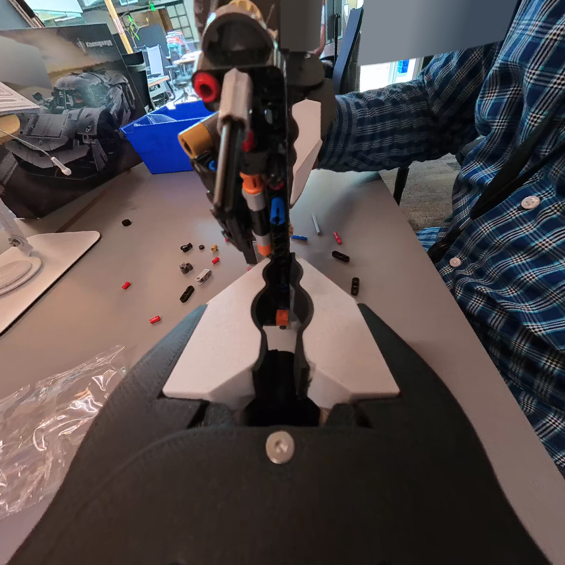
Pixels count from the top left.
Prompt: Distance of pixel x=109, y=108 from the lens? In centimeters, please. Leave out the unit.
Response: 56.4

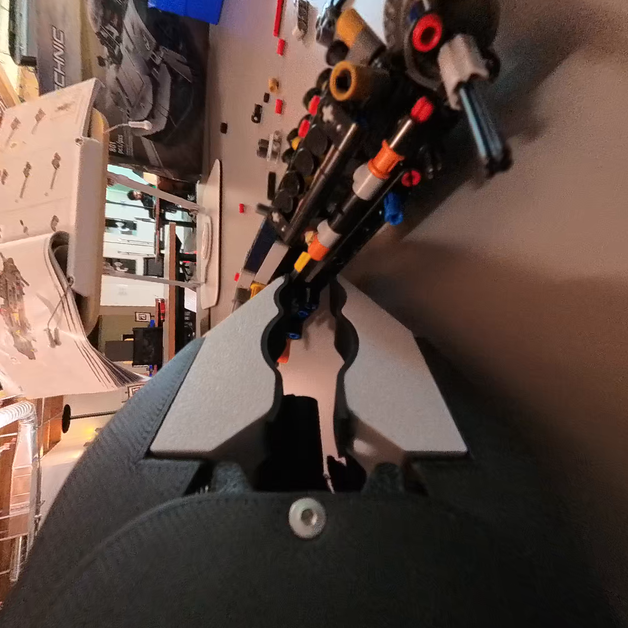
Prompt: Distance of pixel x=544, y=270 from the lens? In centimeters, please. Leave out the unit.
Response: 7.9

